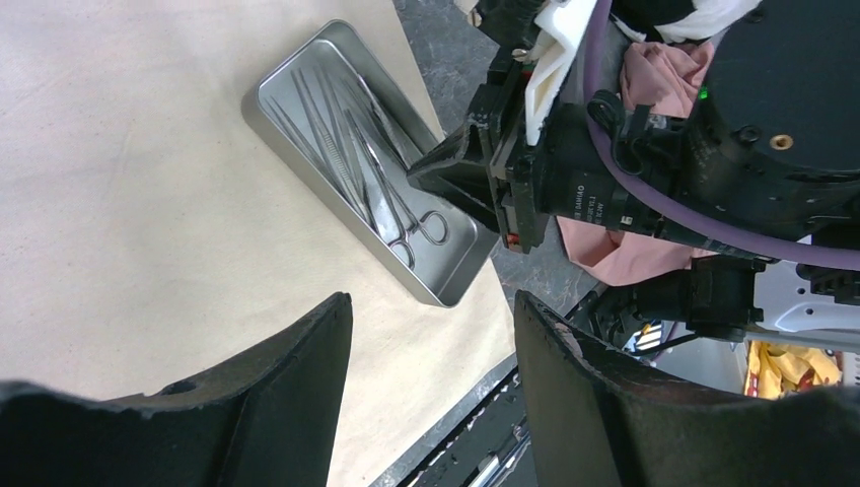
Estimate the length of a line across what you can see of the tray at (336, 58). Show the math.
Real size ≈ 20.4 cm
Edge pixels: (286, 60), (475, 274)
Size in the image = √((475 − 286)² + (274 − 60)²) = 286 px
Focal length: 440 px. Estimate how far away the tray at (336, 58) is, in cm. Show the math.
Distance from the camera = focal length × real size / size in the image = 440 × 20.4 / 286 = 31.4 cm
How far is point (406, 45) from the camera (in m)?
0.337
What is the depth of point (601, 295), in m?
0.504
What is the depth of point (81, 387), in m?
0.213
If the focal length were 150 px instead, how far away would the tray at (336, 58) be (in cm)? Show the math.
Distance from the camera = focal length × real size / size in the image = 150 × 20.4 / 286 = 10.7 cm
